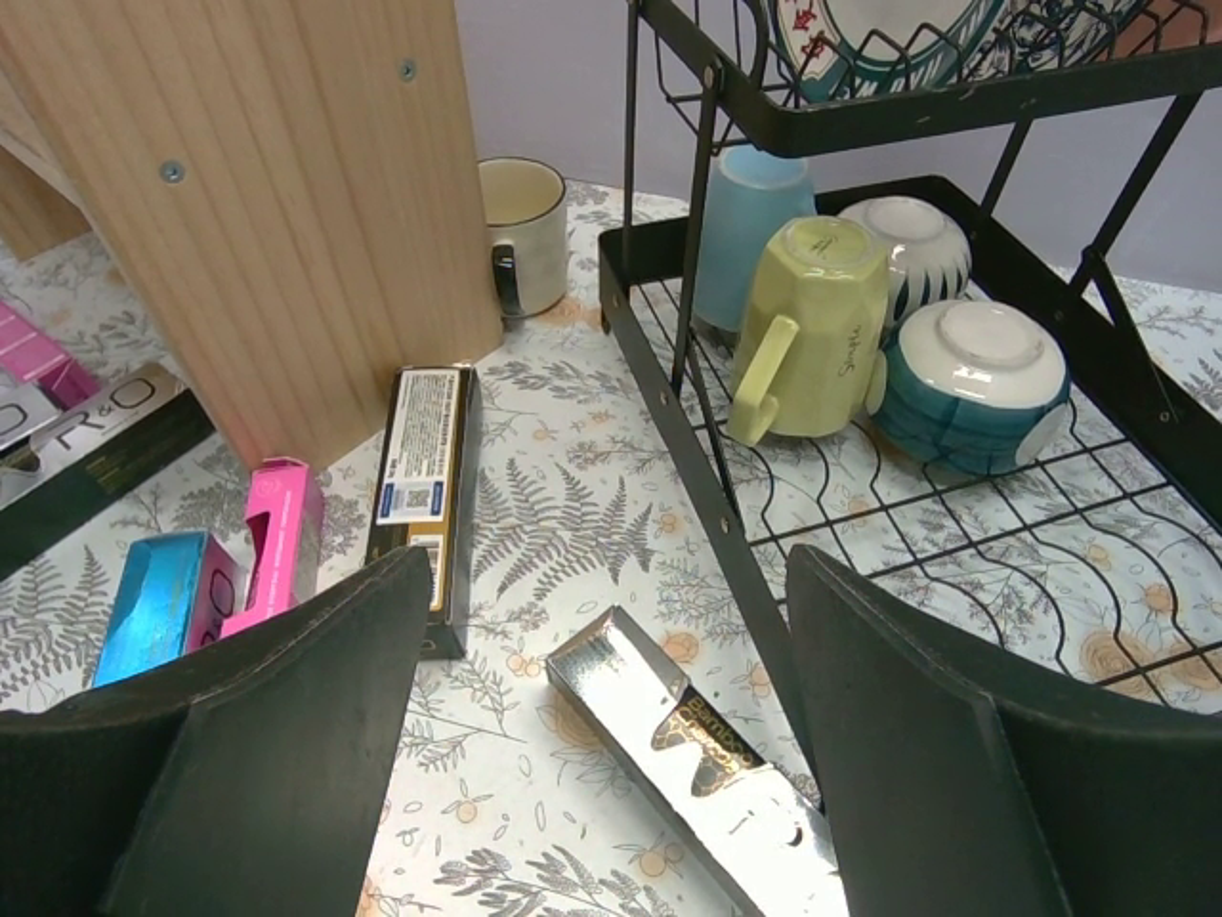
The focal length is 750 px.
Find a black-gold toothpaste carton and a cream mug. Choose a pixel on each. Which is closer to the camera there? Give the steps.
Black-gold toothpaste carton: at (430, 449), depth ≈ 43.6 cm
Cream mug: at (524, 190), depth ≈ 53.9 cm
Comparison: 43.6 < 53.9
Closer: black-gold toothpaste carton
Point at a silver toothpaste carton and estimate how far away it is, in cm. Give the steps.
Location: (757, 831)
Edge pixels: (664, 813), (745, 744)
Span in pixels = sqrt((745 - 664)^2 + (813 - 744)^2) = 106 px
True span ≈ 4.6 cm
Depth = focal length * true span / span in pixels = 750 * 4.6 / 106 = 32.5 cm
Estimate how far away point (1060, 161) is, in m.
0.56
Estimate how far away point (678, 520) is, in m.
0.45
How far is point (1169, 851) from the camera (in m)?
0.05
